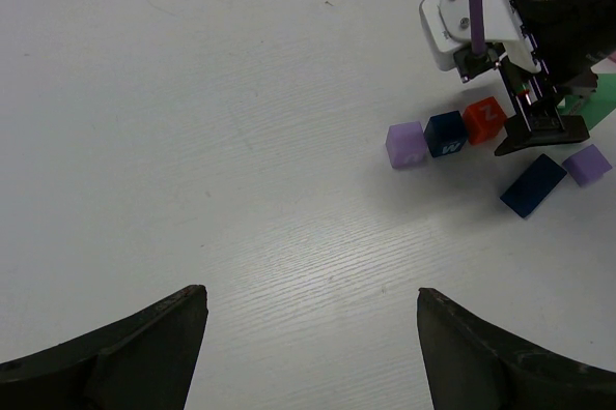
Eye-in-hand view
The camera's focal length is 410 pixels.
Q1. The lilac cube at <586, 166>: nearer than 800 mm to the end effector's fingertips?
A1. Yes

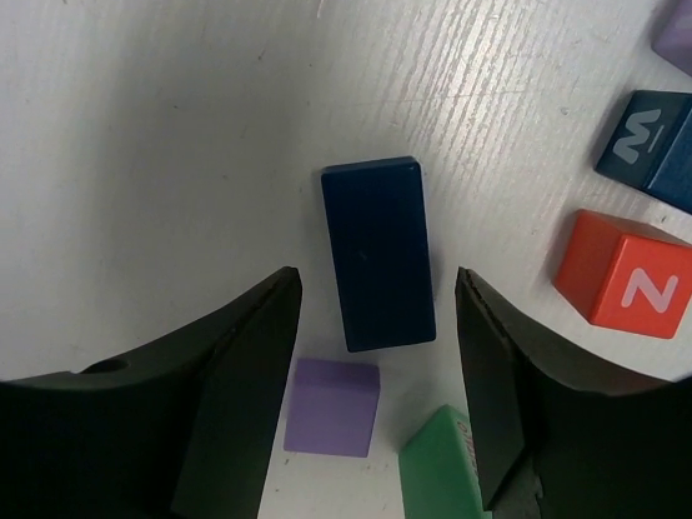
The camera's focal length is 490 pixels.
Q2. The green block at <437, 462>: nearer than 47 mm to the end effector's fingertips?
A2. No

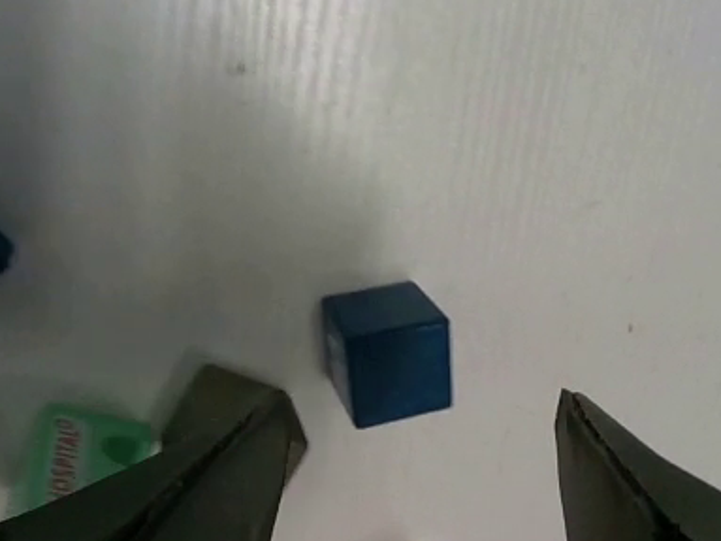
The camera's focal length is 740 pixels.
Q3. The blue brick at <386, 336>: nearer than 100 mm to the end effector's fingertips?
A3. Yes

